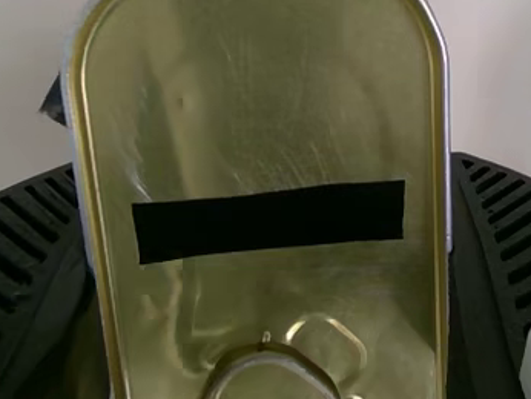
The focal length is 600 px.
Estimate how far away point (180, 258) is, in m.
0.10
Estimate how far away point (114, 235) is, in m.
0.09
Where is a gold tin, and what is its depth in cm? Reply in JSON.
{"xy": [253, 92], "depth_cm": 9.4}
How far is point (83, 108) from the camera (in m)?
0.09
